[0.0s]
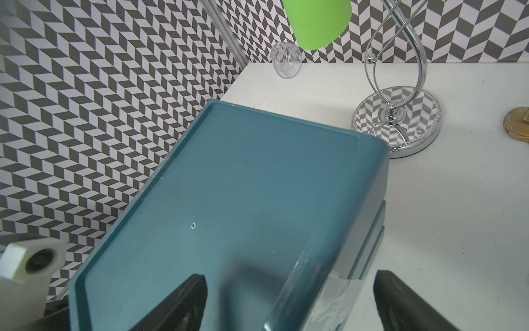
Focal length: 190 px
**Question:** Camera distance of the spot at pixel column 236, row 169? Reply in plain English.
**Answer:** Looking through the camera, the spot at pixel column 236, row 169 is about 5.5 in away.

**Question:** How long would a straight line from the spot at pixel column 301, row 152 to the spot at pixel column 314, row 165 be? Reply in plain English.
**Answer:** Between the spot at pixel column 301, row 152 and the spot at pixel column 314, row 165, the distance is 0.5 in.

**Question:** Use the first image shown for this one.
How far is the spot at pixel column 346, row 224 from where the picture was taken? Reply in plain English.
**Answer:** The range from the camera to the spot at pixel column 346, row 224 is 3.5 in.

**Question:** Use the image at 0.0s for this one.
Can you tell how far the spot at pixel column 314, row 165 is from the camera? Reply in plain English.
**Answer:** The spot at pixel column 314, row 165 is at a depth of 4.4 in.

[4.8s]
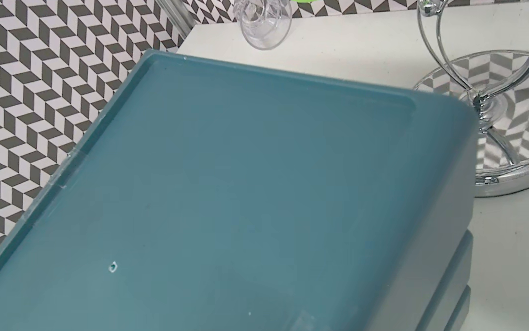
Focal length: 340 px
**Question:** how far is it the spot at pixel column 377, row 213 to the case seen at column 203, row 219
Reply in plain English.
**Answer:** The segment joining the spot at pixel column 377, row 213 and the case seen at column 203, row 219 has a length of 2.5 in.

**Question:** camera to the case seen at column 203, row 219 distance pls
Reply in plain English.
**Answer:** Along the camera's viewing axis, the case seen at column 203, row 219 is 4.9 in out.

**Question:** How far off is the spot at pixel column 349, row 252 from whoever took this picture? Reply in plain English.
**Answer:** In camera coordinates, the spot at pixel column 349, row 252 has a depth of 3.5 in.

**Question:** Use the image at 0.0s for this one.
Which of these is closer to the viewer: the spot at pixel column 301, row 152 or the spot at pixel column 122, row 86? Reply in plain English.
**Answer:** Of the spot at pixel column 301, row 152 and the spot at pixel column 122, row 86, the one in front from the camera's view is the spot at pixel column 301, row 152.

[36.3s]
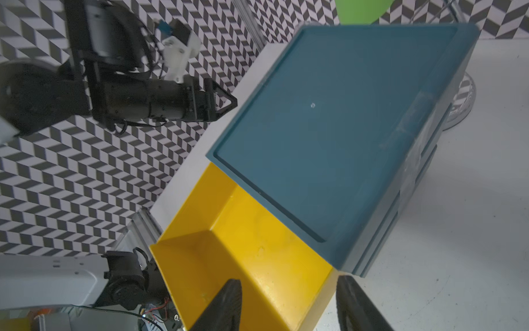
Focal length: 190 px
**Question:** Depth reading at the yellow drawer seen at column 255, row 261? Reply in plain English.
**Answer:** From the viewpoint of this photo, the yellow drawer seen at column 255, row 261 is 9.5 in away.

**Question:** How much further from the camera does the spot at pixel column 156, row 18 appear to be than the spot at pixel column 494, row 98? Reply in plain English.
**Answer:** The additional distance from the camera to the spot at pixel column 156, row 18, beyond the spot at pixel column 494, row 98, is 11.8 in.

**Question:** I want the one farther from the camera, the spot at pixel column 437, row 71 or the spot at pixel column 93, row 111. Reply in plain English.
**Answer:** Comparing the spot at pixel column 93, row 111 and the spot at pixel column 437, row 71, the more distant object is the spot at pixel column 93, row 111.

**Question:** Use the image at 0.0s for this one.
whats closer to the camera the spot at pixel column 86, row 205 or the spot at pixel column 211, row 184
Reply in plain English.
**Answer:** Of the two, the spot at pixel column 86, row 205 and the spot at pixel column 211, row 184, the one nearest the camera is the spot at pixel column 211, row 184.

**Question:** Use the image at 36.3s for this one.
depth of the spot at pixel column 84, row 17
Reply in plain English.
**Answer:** Along the camera's viewing axis, the spot at pixel column 84, row 17 is 9.4 in out.

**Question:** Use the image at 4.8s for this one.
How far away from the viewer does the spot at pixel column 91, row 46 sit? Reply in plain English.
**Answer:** Looking through the camera, the spot at pixel column 91, row 46 is about 26.8 in away.

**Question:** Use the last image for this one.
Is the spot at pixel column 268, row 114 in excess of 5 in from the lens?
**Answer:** yes

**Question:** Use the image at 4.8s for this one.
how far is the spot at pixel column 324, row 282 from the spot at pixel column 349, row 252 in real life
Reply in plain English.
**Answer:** A straight line from the spot at pixel column 349, row 252 to the spot at pixel column 324, row 282 would be 0.4 in long.

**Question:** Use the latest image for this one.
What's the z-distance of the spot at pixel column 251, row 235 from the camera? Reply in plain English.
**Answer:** The spot at pixel column 251, row 235 lies at roughly 10.1 in from the camera.

